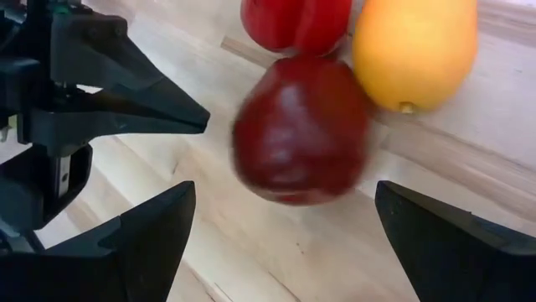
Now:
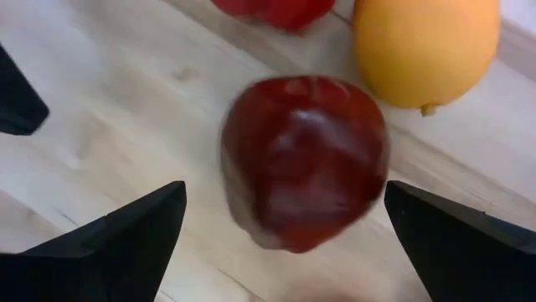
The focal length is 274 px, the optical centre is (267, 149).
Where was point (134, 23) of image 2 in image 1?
[212, 71]
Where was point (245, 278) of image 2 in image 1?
[293, 282]
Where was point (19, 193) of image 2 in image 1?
[134, 201]
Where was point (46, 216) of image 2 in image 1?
hidden
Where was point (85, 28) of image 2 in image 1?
[182, 80]
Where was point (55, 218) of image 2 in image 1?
hidden
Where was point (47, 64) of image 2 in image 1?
hidden
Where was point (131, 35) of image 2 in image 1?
[209, 80]
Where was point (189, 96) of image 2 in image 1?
hidden
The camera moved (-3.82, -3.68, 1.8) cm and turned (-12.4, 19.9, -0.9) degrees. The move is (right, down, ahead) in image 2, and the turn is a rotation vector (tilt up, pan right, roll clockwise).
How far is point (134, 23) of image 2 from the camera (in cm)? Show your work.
In image 1: (212, 71)
Lens distortion: small
Without the rotation = (212, 71) rotated by (12.4, -19.9, 0.9) degrees = (90, -20)
Shift in x = 90 - 134 = -44 px
Pixels from centre = 90 - 267 = -177 px
Depth = (focal length × move right - pixels from centre × move ahead) / shift = (274 × (-3.82) - (-177) × 1.8) / (-44) = (-1046.68 - (-318.6)) / (-44) = -728.08 / (-44) = 16.5 cm
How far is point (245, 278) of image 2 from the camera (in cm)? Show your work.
In image 1: (293, 282)
Lens distortion: small
Without the rotation = (293, 282) rotated by (12.4, -19.9, 0.9) degrees = (196, 217)
Shift in y = 217 - 278 = -61 px
Pixels from centre = 217 - 149 = 68 px
Depth = (focal length × move down - pixels from centre × move ahead) / shift = (274 × (-3.68) - 68 × 1.8) / (-61) = (-1008.32 - 122.4) / (-61) = -1130.72 / (-61) = 18.5 cm
